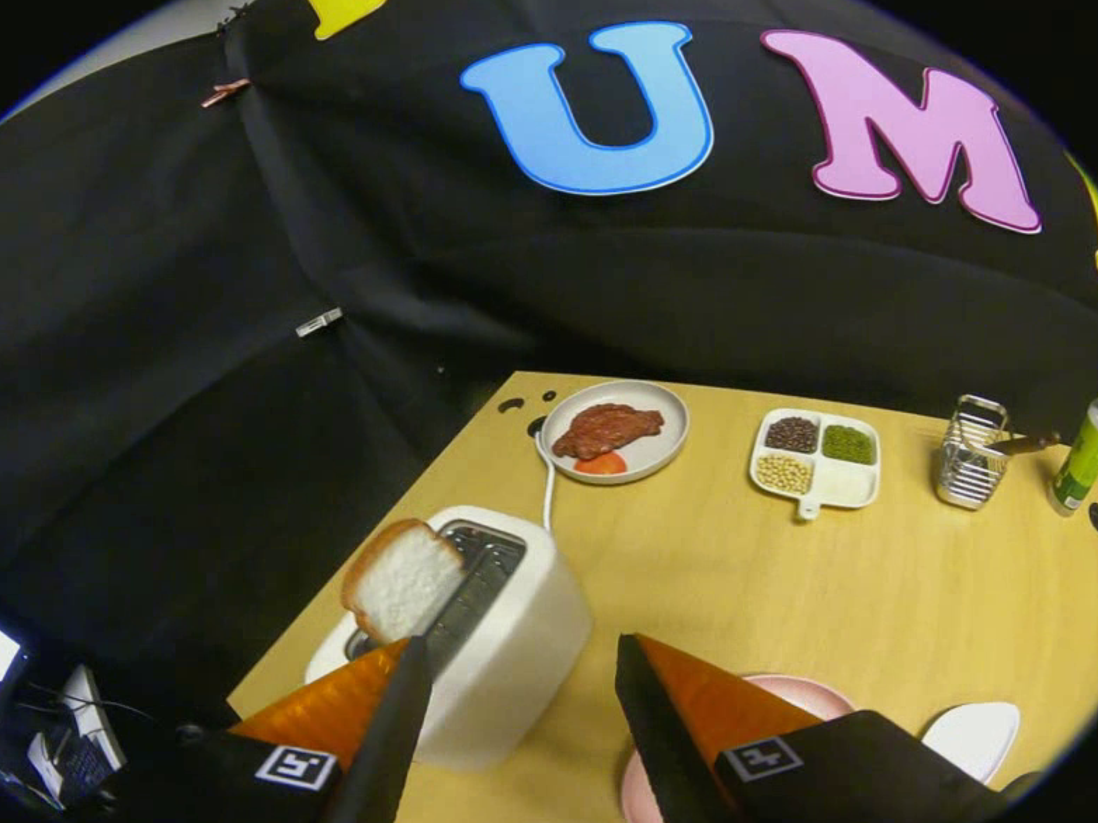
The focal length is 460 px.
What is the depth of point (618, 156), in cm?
45.2
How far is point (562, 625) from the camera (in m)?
0.338
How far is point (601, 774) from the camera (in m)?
0.297
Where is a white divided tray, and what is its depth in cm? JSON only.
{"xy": [845, 481], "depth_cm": 43.1}
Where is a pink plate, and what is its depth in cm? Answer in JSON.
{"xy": [809, 695], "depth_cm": 27.6}
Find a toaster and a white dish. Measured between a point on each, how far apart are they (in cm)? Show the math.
Toaster: pixel (508, 625), depth ≈ 27.0 cm
White dish: pixel (653, 450), depth ≈ 57.4 cm
Difference across the image ≈ 22.2 cm
Depth difference = 57.4 − 27.0 = 30.4 cm
Distance = √(difference across the image² + depth difference²) = √(22.2² + 30.4²) = 37.6 cm
